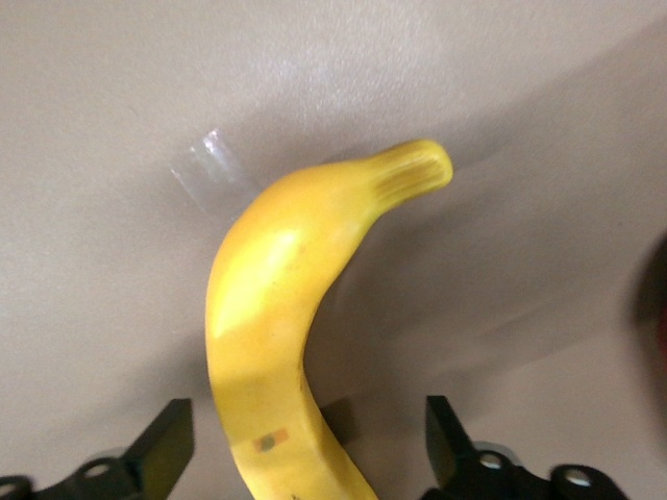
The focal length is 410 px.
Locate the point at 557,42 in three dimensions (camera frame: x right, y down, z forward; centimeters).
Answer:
(7.4, -7.1, 13.4)

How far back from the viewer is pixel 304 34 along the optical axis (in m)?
0.133

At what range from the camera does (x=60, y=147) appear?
5.62 inches

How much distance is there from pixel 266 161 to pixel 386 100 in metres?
0.047

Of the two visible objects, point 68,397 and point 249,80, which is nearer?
point 249,80

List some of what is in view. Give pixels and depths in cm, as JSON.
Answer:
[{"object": "banana", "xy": [280, 314], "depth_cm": 12.5}]

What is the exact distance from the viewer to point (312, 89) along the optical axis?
13.8cm

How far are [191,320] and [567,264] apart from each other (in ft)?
0.490

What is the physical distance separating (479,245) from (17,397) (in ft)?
0.664

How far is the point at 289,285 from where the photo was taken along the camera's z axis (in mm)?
124

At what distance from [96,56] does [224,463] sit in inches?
6.71

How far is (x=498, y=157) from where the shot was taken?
14.4cm

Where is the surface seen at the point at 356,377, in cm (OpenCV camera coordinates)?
(0.8, 5.2, 16.9)

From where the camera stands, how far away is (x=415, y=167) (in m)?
0.126

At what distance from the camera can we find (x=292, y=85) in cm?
13.8

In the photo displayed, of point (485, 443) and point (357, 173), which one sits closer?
point (357, 173)

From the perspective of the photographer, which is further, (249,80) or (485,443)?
(485,443)

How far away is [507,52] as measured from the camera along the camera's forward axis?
0.442 feet
